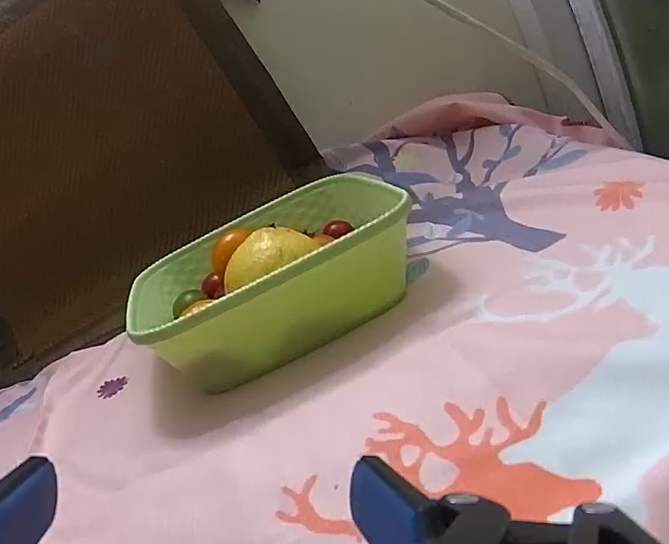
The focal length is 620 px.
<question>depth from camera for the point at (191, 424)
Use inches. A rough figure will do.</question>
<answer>~12 in</answer>
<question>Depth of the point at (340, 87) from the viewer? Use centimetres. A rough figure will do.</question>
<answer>~57 cm</answer>
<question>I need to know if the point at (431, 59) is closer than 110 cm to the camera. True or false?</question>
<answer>true</answer>
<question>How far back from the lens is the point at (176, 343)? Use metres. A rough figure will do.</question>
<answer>~0.30 m</answer>
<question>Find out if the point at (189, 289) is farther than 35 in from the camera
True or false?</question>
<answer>false</answer>
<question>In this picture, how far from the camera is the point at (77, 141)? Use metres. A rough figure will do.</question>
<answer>~0.52 m</answer>
